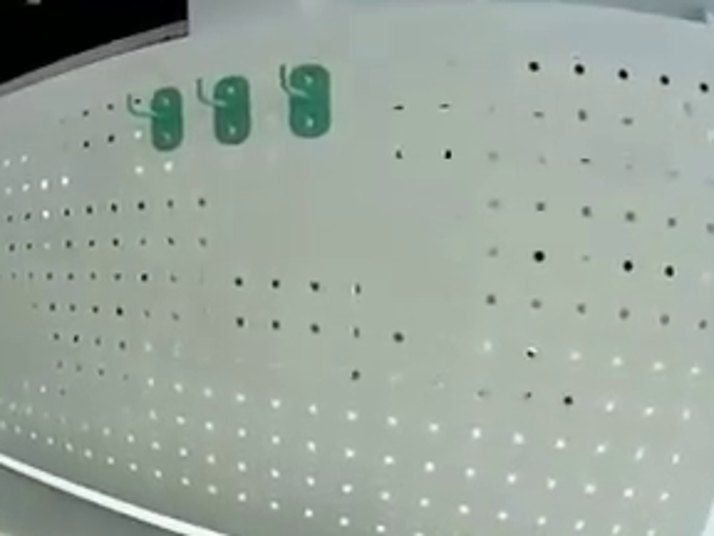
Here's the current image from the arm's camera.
The estimated depth of pixel (33, 279) from the camera is 38.3 centimetres.
The estimated depth of pixel (472, 435) from the camera is 29.5 centimetres.
The estimated depth of pixel (115, 512) from the camera is 37.7 centimetres.
The estimated depth of pixel (400, 256) from the camera is 29.8 centimetres.
The estimated depth of pixel (303, 147) from the camera is 30.6 centimetres.
The estimated depth of pixel (591, 187) from the camera is 26.4 centimetres.
The real-world distance between pixel (33, 279) and pixel (591, 187) is approximately 41.9 centimetres.
Taking depth into account, pixel (115, 512) and pixel (529, 58) are 45.6 centimetres apart.
